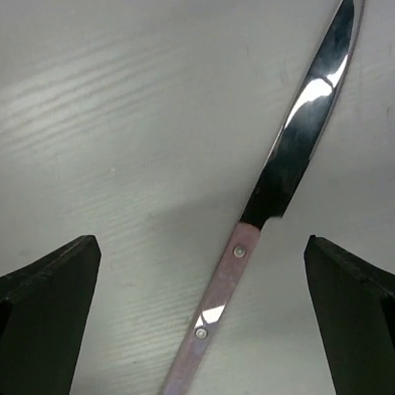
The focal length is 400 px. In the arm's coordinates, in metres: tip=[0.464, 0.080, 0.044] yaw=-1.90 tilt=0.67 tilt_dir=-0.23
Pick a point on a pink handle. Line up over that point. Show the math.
Pink handle: at (215, 316)
Spot straight below the gripper: (207, 220)
Error right in the image ~ 0.004 m
Error up in the image ~ -0.049 m
Image right, in the arm's axes = (cos(yaw), sin(yaw)) = (cos(-1.90), sin(-1.90)) = (-0.323, -0.946)
Image up, in the arm's axes = (-sin(yaw), cos(yaw)) = (0.946, -0.323)
Move = error right * image right + error up * image up = 0.004 * (-0.323, -0.946) + (-0.049) * (0.946, -0.323) = (-0.048, 0.012) m
Goal = tip + move = (0.464, 0.080) + (-0.048, 0.012) = (0.416, 0.092) m
Length of the move = sqrt((-0.048)**2 + 0.012**2) = 0.049 m
Lined up before the move (within 0.02 m)? 0.049 >= 0.02, so no
